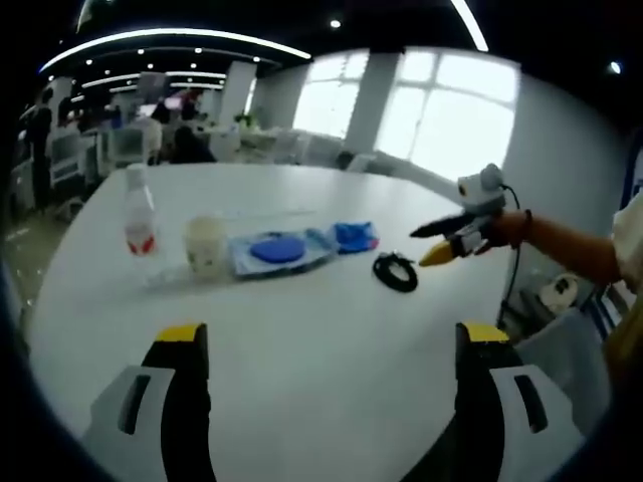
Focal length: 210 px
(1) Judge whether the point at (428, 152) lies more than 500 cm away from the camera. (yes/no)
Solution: no
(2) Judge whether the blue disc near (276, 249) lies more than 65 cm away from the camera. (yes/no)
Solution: no
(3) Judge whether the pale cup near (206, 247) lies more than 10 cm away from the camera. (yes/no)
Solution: yes
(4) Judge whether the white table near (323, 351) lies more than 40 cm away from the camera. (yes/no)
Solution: no
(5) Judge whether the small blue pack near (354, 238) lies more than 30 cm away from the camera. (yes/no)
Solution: yes
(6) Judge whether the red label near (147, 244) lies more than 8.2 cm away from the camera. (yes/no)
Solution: yes
